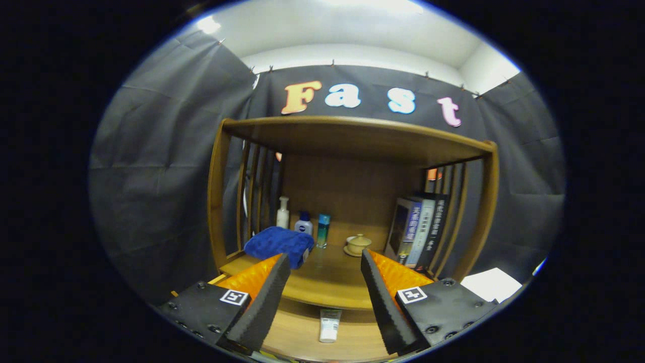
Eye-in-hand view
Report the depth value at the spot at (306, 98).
1038 mm
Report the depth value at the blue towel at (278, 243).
454 mm
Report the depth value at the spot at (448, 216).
349 mm
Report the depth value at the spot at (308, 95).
1036 mm
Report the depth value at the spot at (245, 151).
407 mm
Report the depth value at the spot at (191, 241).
655 mm
